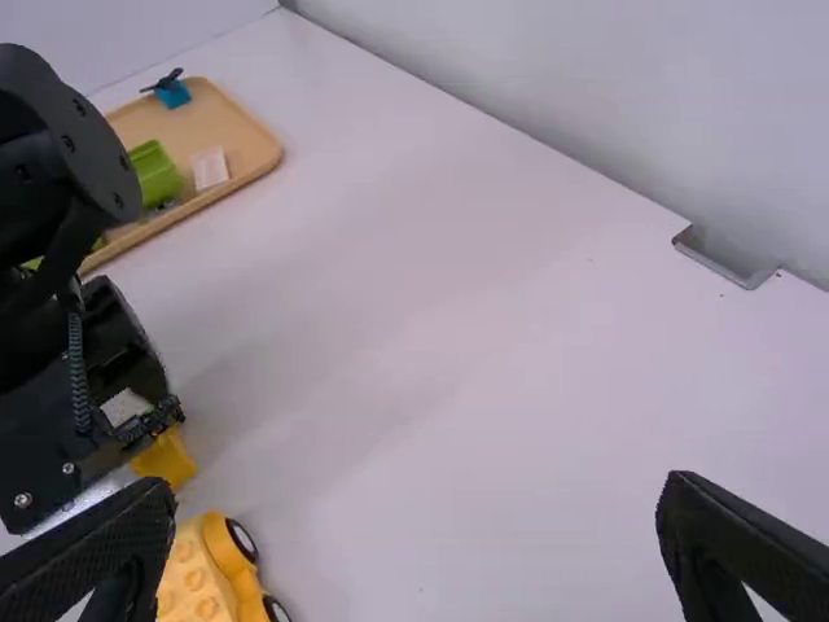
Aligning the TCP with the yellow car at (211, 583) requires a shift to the left.
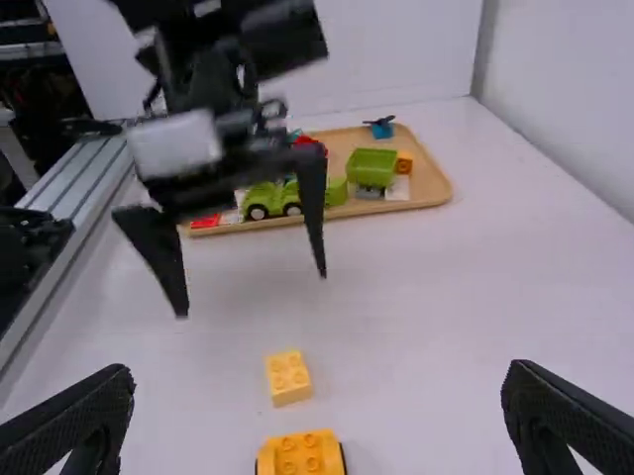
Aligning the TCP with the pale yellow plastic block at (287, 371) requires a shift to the left.
